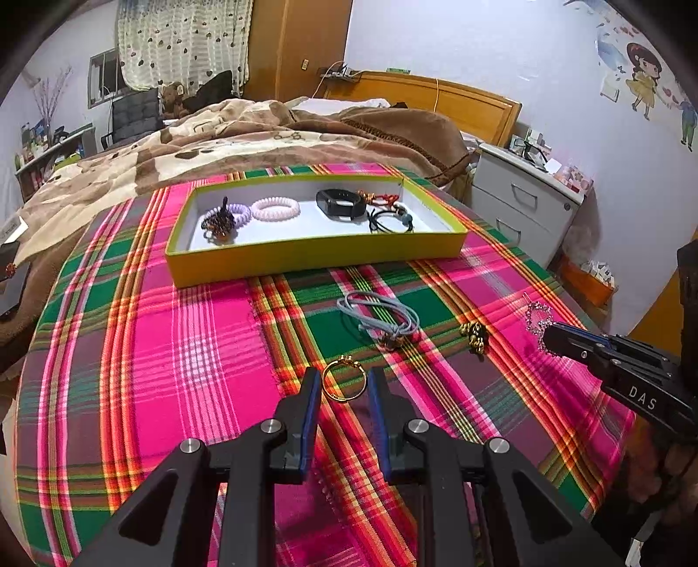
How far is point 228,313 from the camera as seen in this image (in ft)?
0.591

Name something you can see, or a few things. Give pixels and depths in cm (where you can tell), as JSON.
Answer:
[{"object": "white floor", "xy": [291, 231], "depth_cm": 26.1}, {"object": "thin gold ring", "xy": [342, 381]}, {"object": "black wristband", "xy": [340, 203]}, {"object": "teal bead", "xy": [406, 220], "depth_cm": 29.6}, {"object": "dark beaded hair clip", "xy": [218, 220], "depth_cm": 22.9}, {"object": "pale pink coil hair tie", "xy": [275, 208]}]

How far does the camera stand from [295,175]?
300mm

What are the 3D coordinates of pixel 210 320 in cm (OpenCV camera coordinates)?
(-9.6, 1.1, 17.3)

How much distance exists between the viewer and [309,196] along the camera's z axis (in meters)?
0.317

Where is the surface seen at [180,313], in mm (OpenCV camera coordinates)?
(-123, 6, 173)

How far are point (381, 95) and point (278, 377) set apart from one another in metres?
1.819

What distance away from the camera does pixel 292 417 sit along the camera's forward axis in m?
0.079

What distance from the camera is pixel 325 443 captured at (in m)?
0.127

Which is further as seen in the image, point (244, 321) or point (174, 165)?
point (174, 165)

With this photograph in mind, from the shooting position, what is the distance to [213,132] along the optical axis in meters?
0.814

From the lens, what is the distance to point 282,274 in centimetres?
21.5

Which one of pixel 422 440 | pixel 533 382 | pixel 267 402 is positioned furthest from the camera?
pixel 533 382

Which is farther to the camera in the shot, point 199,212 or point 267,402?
point 199,212

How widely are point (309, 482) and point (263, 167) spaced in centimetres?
66.8

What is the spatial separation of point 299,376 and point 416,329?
91 mm

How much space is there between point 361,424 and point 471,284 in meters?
0.178

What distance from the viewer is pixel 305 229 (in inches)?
10.46
